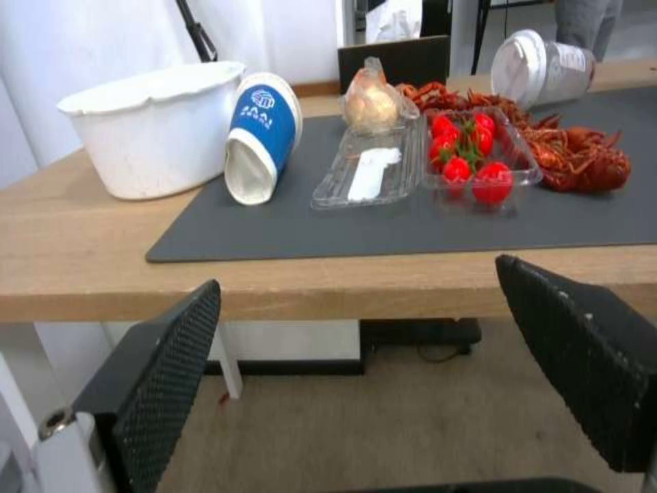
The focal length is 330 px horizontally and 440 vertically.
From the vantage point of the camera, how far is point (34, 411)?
533 millimetres

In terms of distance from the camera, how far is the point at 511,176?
281 mm

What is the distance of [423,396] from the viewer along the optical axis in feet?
3.48

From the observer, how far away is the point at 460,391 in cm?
106.2

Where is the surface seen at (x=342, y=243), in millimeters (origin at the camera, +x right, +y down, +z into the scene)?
(13, -4, 295)

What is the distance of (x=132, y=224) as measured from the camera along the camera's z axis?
386 mm

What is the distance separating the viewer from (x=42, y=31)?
0.87 m

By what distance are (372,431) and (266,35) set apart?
2.820ft

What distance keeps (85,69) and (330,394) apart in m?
1.00

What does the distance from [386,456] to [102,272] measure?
2.762ft

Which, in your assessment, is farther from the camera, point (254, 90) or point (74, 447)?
point (254, 90)

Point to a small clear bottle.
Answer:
(543,68)

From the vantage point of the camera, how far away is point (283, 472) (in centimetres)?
93.5

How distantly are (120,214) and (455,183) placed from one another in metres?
0.39

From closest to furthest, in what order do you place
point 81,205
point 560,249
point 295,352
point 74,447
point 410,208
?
point 74,447 → point 560,249 → point 410,208 → point 81,205 → point 295,352

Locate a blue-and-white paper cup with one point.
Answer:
(264, 133)

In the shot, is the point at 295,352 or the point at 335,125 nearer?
the point at 335,125

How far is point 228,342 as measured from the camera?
1121mm

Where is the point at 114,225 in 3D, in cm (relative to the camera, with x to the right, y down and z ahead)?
(-25.2, -2.1, 39.3)
